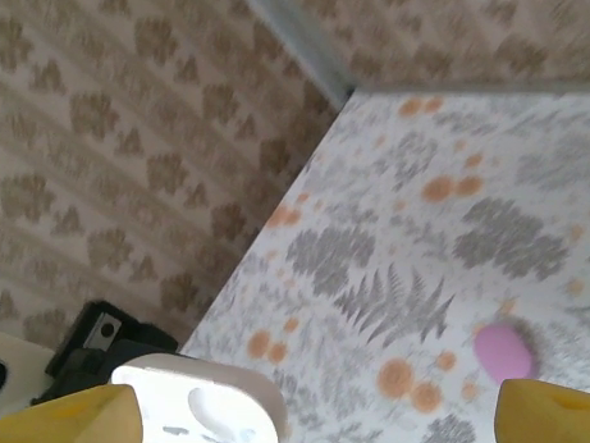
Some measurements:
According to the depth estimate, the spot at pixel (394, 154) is 70.4 cm from the camera.
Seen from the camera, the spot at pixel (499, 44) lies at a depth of 62.6 cm.
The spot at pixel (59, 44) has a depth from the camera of 65.9 cm.
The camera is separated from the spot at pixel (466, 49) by 66.9 cm.
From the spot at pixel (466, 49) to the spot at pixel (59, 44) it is 54.4 cm.
